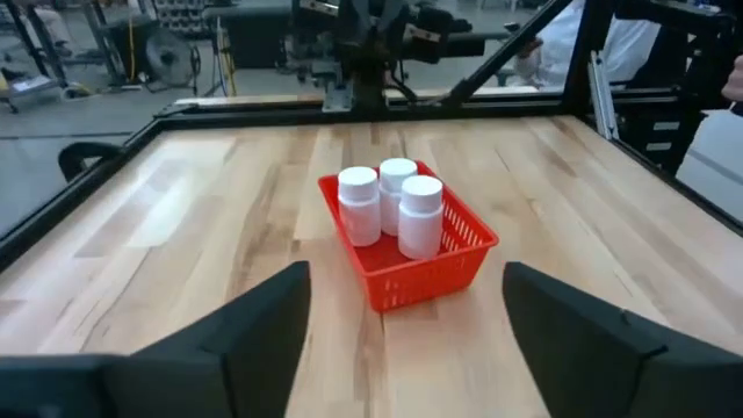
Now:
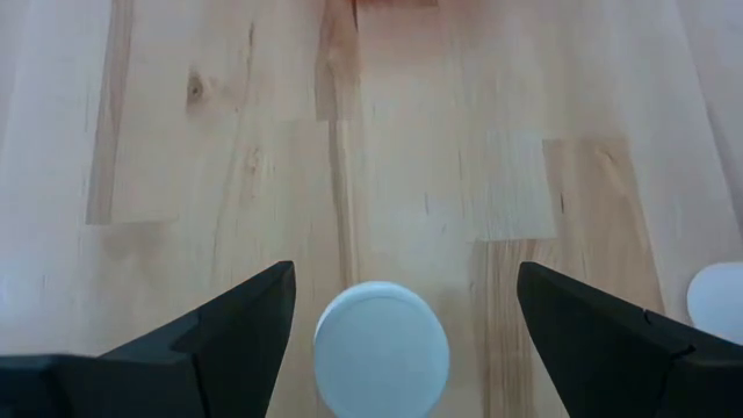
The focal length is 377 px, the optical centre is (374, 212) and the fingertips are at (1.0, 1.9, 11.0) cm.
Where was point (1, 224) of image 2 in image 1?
out of view
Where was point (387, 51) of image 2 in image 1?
[406, 349]
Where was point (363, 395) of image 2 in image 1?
out of view
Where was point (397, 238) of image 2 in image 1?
out of view
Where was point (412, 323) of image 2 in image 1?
out of view
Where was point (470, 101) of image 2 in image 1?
[471, 387]
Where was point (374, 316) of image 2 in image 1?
out of view
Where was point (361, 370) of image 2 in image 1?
out of view
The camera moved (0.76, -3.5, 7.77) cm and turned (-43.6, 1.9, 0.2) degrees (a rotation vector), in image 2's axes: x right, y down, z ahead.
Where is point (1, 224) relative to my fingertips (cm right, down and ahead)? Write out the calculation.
Same point in image 1: out of view, so can't triangulate
Depth ~ 19.1 cm
Right of the camera ~ -19.1 cm
Down from the camera ~ 0.6 cm
Offset = (right, down, depth) - fingertips = (-19.1, 0.6, 19.1) - (1.0, 1.9, 11.0) = (-20.1, -1.3, 8.1) cm
Would closing now pinch that exact spot? no
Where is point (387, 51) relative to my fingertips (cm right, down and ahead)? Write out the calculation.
Same point in image 1: (406, 349)
Lens distortion: small
With the camera's turn undone = (406, 349) rotated by (43.6, -1.9, -0.2) degrees = (393, 47)
Parallax in x = 393 - 387 = 6 px, too small to triangulate
Depth ~ 21.4 cm
Right of the camera = (x - centre x) * depth / focal length = (387 - 374) * 21.4 / 377 = 0.7 cm
Down from the camera = (y - centre y) * depth / focal length = (51 - 212) * 21.4 / 377 = -9.1 cm
Offset = (right, down, depth) - fingertips = (0.7, -9.1, 21.4) - (1.0, 1.9, 11.0) = (-0.3, -11.0, 10.4) cm
Would closing now pinch that exact spot? no
